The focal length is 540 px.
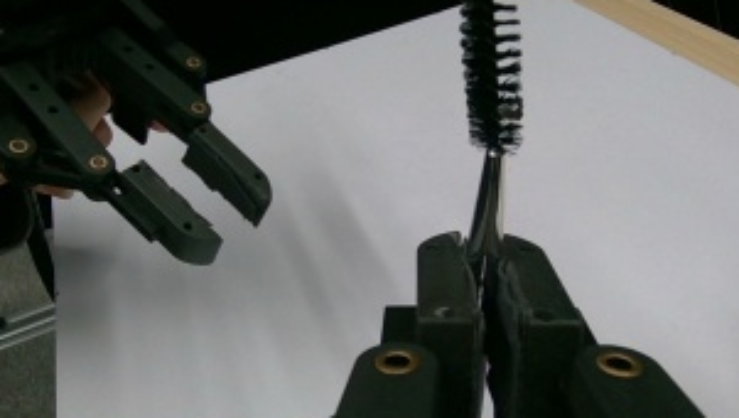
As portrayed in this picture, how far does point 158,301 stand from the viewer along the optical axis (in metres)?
0.333

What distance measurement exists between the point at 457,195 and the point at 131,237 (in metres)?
0.224

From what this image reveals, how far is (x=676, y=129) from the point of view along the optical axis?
0.368 metres

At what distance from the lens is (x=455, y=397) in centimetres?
7.4

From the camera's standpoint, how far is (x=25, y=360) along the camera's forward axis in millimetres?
1148

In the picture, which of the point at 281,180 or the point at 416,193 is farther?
the point at 281,180

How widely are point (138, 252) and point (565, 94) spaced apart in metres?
0.337

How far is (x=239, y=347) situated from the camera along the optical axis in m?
0.297

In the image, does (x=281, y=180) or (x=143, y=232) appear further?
(x=281, y=180)

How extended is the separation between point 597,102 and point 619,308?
0.653 ft

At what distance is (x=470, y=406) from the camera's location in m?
0.074

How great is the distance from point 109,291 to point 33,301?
108.0cm

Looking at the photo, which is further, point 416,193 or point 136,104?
point 416,193

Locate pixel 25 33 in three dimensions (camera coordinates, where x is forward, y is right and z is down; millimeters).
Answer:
(203, -120, -62)

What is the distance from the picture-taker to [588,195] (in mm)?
335

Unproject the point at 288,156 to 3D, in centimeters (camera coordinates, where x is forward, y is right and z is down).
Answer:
(41.7, -6.0, -4.0)

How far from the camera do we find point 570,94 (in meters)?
0.419
